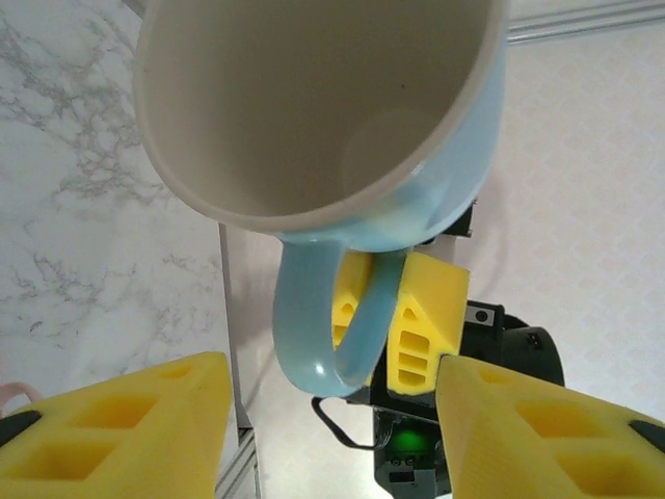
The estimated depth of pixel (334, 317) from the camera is 14.4 cm.
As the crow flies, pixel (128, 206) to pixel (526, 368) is 46.4 cm.
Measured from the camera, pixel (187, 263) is 63.4 cm away.
